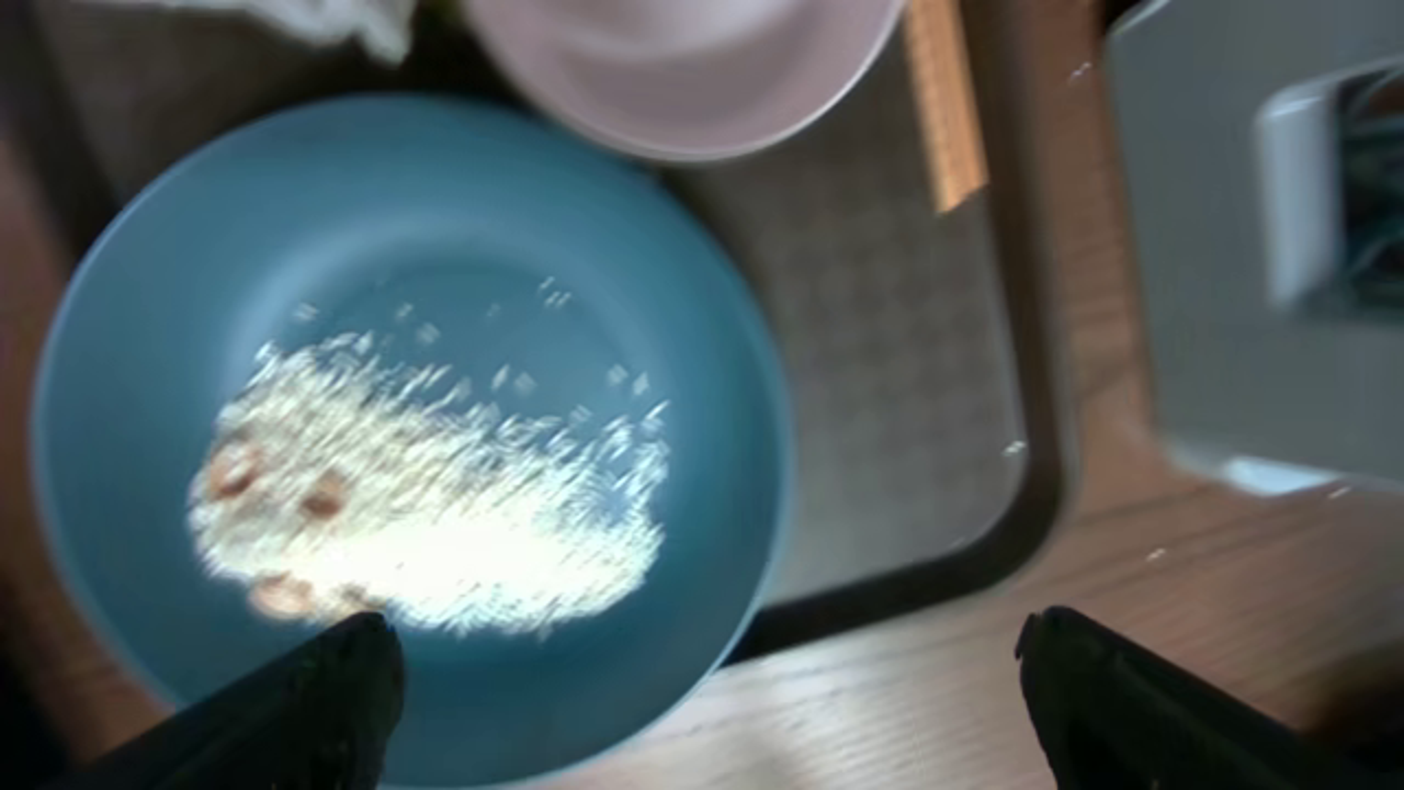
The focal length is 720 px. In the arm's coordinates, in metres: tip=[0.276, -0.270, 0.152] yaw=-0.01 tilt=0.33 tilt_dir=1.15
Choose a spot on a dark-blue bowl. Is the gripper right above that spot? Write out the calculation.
Dark-blue bowl: at (374, 205)
Where the gripper would land: (643, 424)
Gap right in the image ≈ -0.085 m
Gap up in the image ≈ 0.071 m
Image right, in the arm's axes = (cos(yaw), sin(yaw)) = (cos(-0.01), sin(-0.01)) = (1.000, -0.010)
Image up, in the arm's axes = (-sin(yaw), cos(yaw)) = (0.010, 1.000)
Move = gap right × image right + gap up × image up = -0.085 × (1.000, -0.010) + 0.071 × (0.010, 1.000) = (-0.084, 0.072) m
Target = tip + move = (0.276, -0.270) + (-0.084, 0.072) = (0.192, -0.198) m
Length of the move = √((-0.084)² + 0.072²) = 0.111 m
Lined up (within 0.02 m)? 0.111 ≥ 0.02, so no
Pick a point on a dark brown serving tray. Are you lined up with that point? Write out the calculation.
Dark brown serving tray: at (904, 295)
Where the gripper would land: (643, 424)
Gap right in the image ≈ 0.091 m
Gap up in the image ≈ 0.045 m
Image right, in the arm's axes = (cos(yaw), sin(yaw)) = (cos(-0.01), sin(-0.01)) = (1.000, -0.010)
Image up, in the arm's axes = (-sin(yaw), cos(yaw)) = (0.010, 1.000)
Move = gap right × image right + gap up × image up = 0.091 × (1.000, -0.010) + 0.045 × (0.010, 1.000) = (0.091, 0.044) m
Target = tip + move = (0.276, -0.270) + (0.091, 0.044) = (0.367, -0.226) m
Length of the move = √(0.091² + 0.044²) = 0.101 m
Lined up (within 0.02 m)? 0.101 ≥ 0.02, so no
